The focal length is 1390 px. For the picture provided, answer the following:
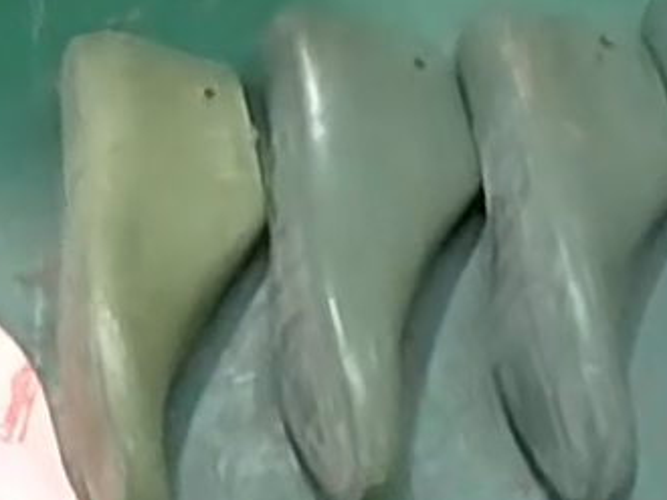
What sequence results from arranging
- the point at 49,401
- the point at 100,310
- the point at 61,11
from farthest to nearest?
the point at 61,11
the point at 49,401
the point at 100,310

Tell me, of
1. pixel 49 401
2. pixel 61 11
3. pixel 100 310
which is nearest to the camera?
pixel 100 310

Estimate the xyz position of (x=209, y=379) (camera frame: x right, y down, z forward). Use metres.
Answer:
(-0.058, 0.060, 0.648)

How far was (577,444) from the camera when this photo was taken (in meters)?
0.582

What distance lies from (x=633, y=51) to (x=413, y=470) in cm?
23.7

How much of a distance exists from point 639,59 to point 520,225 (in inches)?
5.22

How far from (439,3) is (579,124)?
0.464ft

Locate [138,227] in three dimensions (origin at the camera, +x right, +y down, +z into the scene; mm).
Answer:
(-85, -10, 601)

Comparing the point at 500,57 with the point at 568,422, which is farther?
the point at 500,57

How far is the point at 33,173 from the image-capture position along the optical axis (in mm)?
695

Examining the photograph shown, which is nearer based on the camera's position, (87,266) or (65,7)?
(87,266)

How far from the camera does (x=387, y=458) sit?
56.9cm

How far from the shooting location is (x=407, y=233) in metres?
0.631

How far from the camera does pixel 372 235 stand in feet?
2.038

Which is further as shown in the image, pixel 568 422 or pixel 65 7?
pixel 65 7

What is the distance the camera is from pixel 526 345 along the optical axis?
604 mm

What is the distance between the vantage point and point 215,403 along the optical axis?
64.4cm

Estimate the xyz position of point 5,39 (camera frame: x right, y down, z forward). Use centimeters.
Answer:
(-17.4, -11.1, 72.4)

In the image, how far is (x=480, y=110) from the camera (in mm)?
681

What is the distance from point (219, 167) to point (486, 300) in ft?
0.454

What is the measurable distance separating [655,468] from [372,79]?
0.715 ft

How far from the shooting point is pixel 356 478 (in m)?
0.564

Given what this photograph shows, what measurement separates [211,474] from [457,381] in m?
0.120
